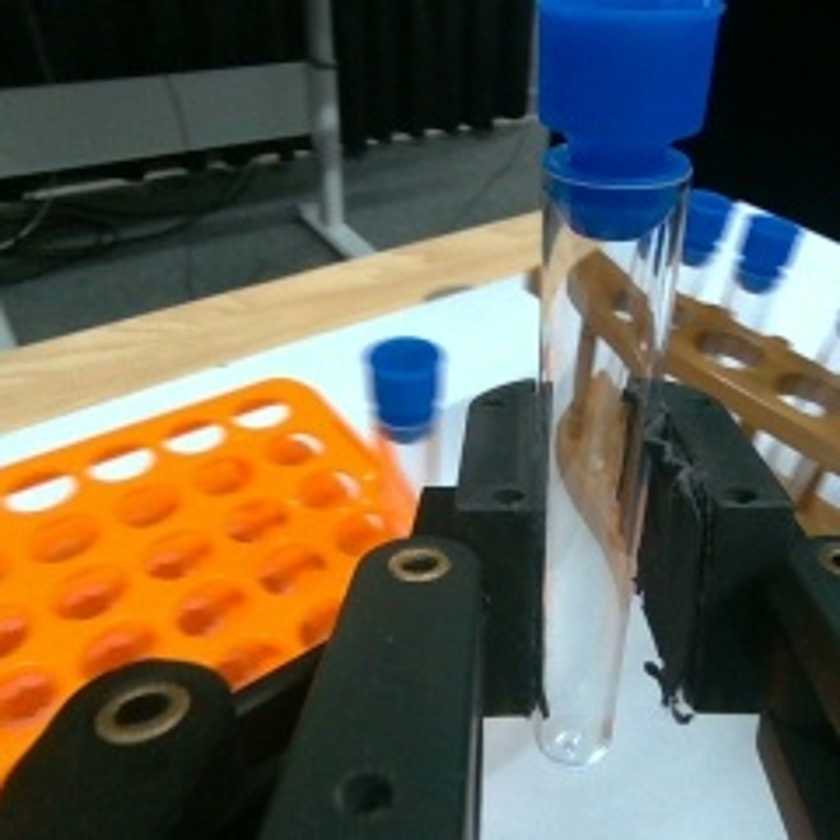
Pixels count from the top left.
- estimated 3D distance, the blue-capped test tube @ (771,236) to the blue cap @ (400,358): 11.9 cm
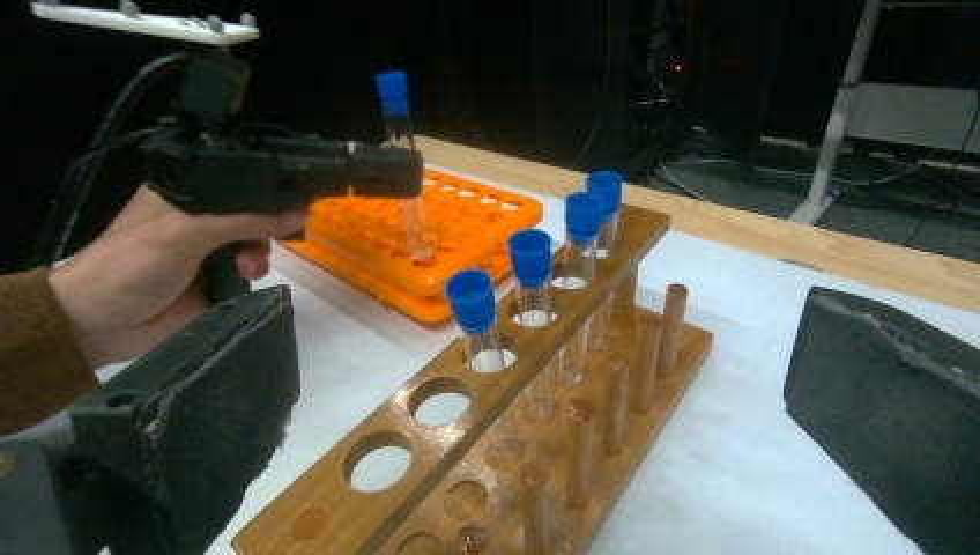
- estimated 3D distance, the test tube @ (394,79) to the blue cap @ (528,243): 13.6 cm
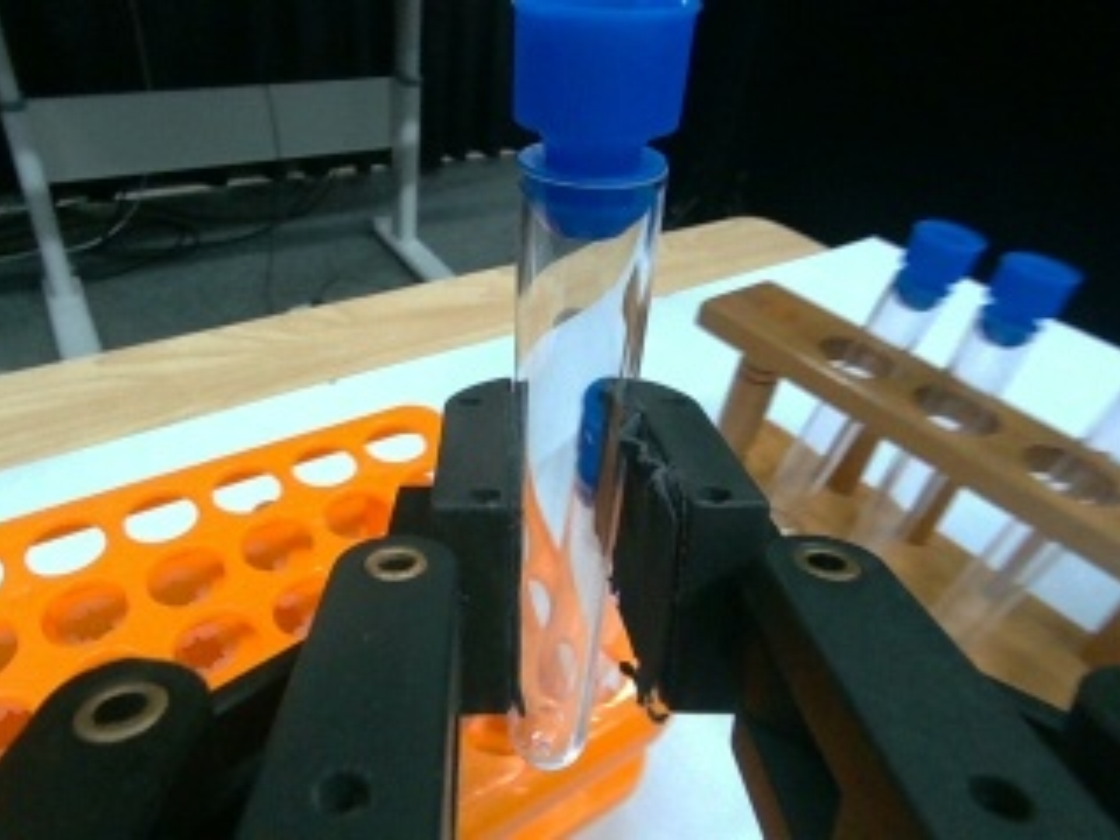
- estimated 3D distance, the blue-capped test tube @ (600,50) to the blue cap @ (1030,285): 17.3 cm
